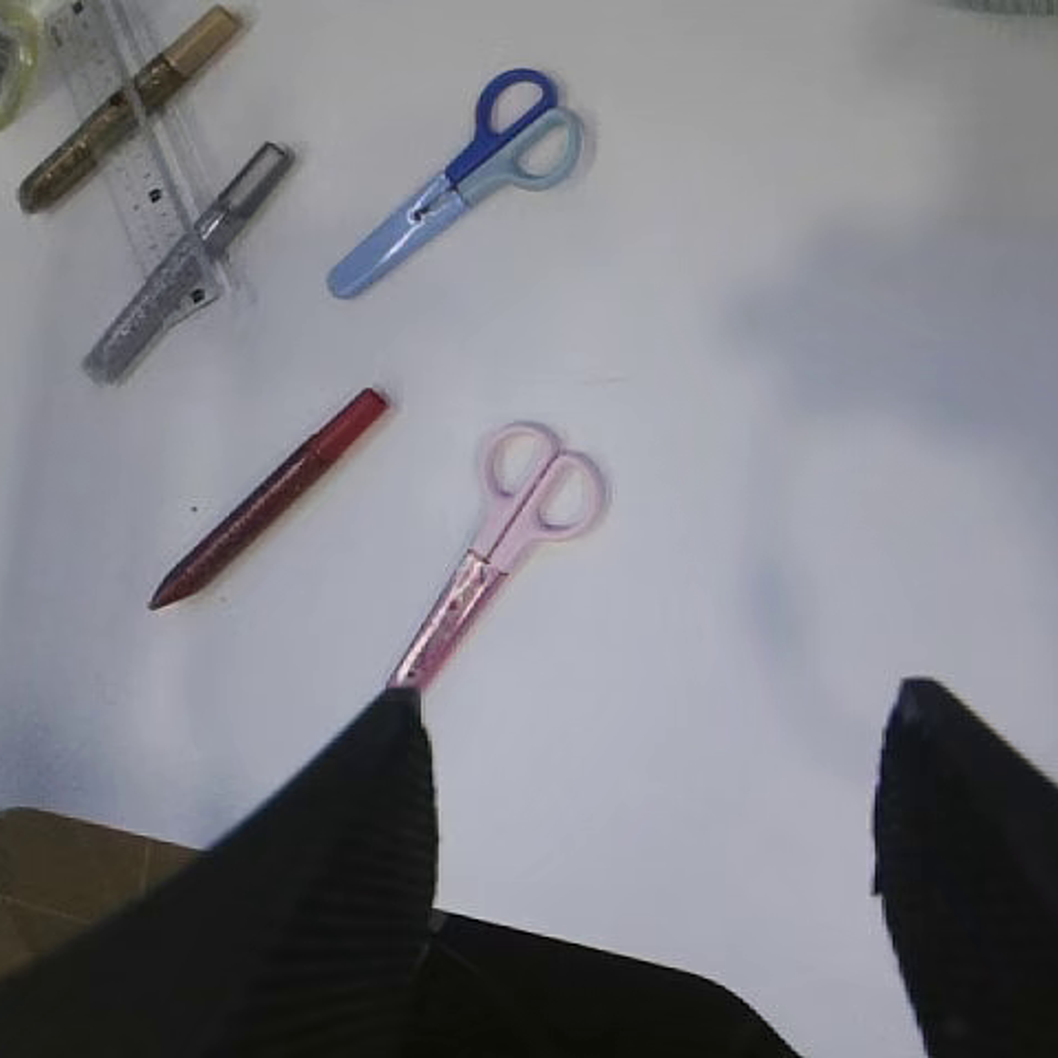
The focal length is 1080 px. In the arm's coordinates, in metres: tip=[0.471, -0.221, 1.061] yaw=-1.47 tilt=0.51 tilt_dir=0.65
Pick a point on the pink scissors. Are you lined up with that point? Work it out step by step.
Pink scissors: pixel (503, 554)
Where the gripper would land: (850, 563)
Error right in the picture ≈ -0.132 m
Error up in the picture ≈ 0.002 m
Picture right, in the arm's axes = (cos(yaw), sin(yaw)) = (cos(-1.47), sin(-1.47)) = (0.101, -0.995)
Picture up, in the arm's axes = (-sin(yaw), cos(yaw)) = (0.995, 0.101)
Move = error right * picture right + error up * picture up = -0.132 * (0.101, -0.995) + 0.002 * (0.995, 0.101) = (-0.011, 0.132) m
Target = tip + move = (0.471, -0.221) + (-0.011, 0.132) = (0.460, -0.089) m
Length of the move = sqrt((-0.011)^2 + 0.132^2) = 0.132 m
Lined up (within 0.02 m)? 0.132 >= 0.02, so no
